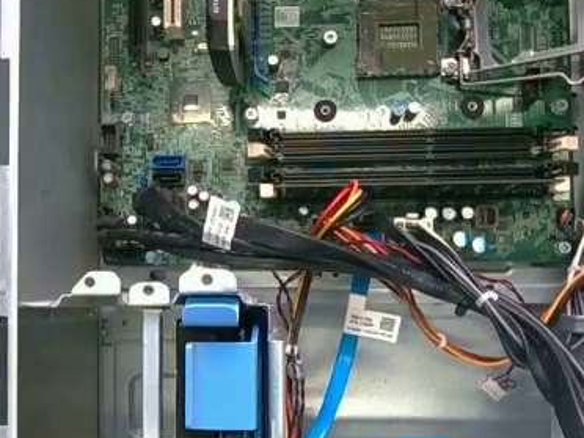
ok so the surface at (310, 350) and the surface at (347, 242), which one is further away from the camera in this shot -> the surface at (310, 350)
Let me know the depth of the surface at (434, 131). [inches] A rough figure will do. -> ~13 inches
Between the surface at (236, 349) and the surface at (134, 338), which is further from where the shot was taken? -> the surface at (134, 338)
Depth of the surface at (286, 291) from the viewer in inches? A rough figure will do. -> ~11 inches
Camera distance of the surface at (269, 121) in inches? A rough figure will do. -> ~13 inches
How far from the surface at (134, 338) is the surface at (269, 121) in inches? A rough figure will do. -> ~5 inches
